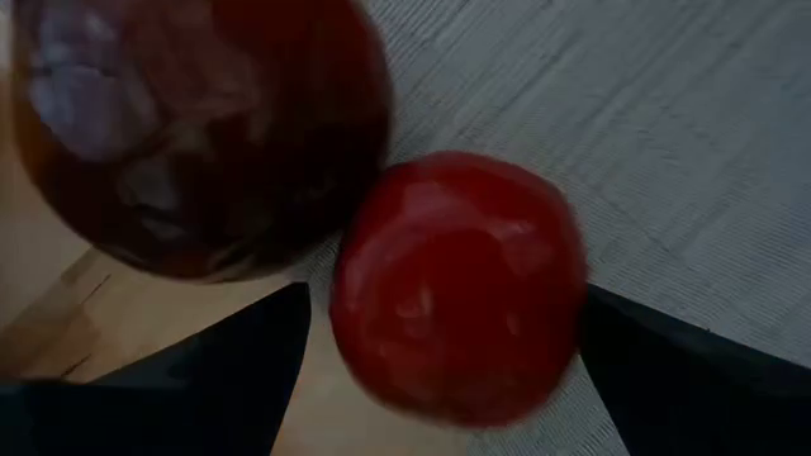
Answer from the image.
Input: To slide the darker red fruit at (190, 127) toward the glossy red toy apple, which way should I push it, left or right, from the camera's view?
Options: right | left
Output: right
Input: If this shot were printed on clear film and looked at from the back, would the darker red fruit at (190, 127) appear on the left or right of the glossy red toy apple?
Options: left | right
Output: right
